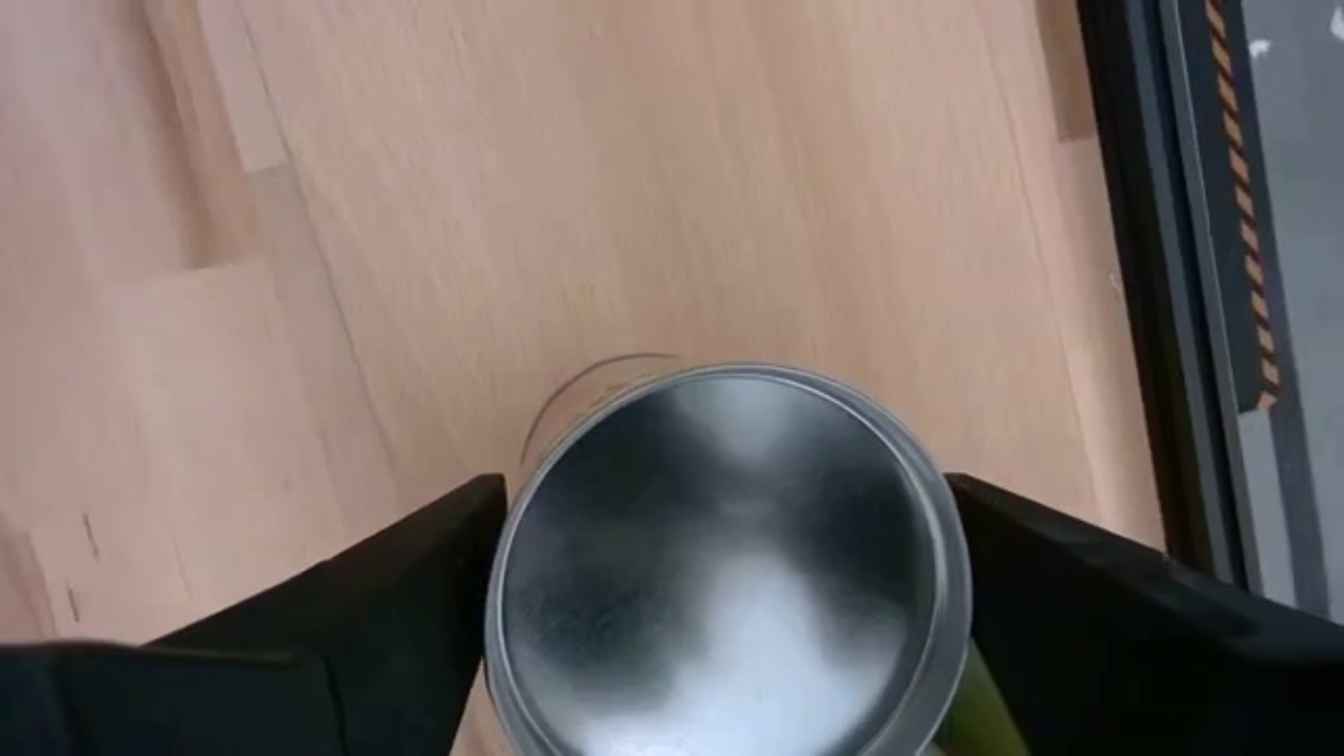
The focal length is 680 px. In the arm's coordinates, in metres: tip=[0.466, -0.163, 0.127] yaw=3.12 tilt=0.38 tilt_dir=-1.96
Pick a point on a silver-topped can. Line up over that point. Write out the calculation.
Silver-topped can: at (731, 565)
Going straight down, the gripper lands at: (732, 499)
Offset right in the image ≈ -0.003 m
Offset up in the image ≈ -0.007 m
Image right, in the arm's axes = (cos(yaw), sin(yaw)) = (cos(3.12), sin(3.12)) = (-1.000, 0.022)
Image up, in the arm's axes = (-sin(yaw), cos(yaw)) = (-0.022, -1.000)
Move = offset right × image right + offset up × image up = -0.003 × (-1.000, 0.022) + (-0.007) × (-0.022, -1.000) = (0.003, 0.007) m
Goal = tip + move = (0.466, -0.163) + (0.003, 0.007) = (0.469, -0.156) m
Length of the move = √(0.003² + 0.007²) = 0.008 m
Already lined up (within 0.02 m)? 0.008 < 0.02, so yes
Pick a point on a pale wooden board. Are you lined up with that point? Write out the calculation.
Pale wooden board: at (628, 190)
Going straight down, the gripper lands at: (732, 499)
Offset right in the image ≈ -0.011 m
Offset up in the image ≈ 0.071 m
Image right, in the arm's axes = (cos(yaw), sin(yaw)) = (cos(3.12), sin(3.12)) = (-1.000, 0.022)
Image up, in the arm's axes = (-sin(yaw), cos(yaw)) = (-0.022, -1.000)
Move = offset right × image right + offset up × image up = -0.011 × (-1.000, 0.022) + 0.071 × (-0.022, -1.000) = (0.009, -0.071) m
Goal = tip + move = (0.466, -0.163) + (0.009, -0.071) = (0.475, -0.234) m
Length of the move = √(0.009² + (-0.071)²) = 0.072 m
Lined up (within 0.02 m)? 0.072 ≥ 0.02, so no
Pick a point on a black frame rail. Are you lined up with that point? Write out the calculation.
Black frame rail: at (1177, 274)
Going straight down, the gripper lands at: (732, 499)
Offset right in the image ≈ 0.189 m
Offset up in the image ≈ 0.058 m
Image right, in the arm's axes = (cos(yaw), sin(yaw)) = (cos(3.12), sin(3.12)) = (-1.000, 0.022)
Image up, in the arm's axes = (-sin(yaw), cos(yaw)) = (-0.022, -1.000)
Move = offset right × image right + offset up × image up = 0.189 × (-1.000, 0.022) + 0.058 × (-0.022, -1.000) = (-0.190, -0.054) m
Goal = tip + move = (0.466, -0.163) + (-0.190, -0.054) = (0.276, -0.217) m
Length of the move = √((-0.190)² + (-0.054)²) = 0.198 m
Lined up (within 0.02 m)? 0.198 ≥ 0.02, so no
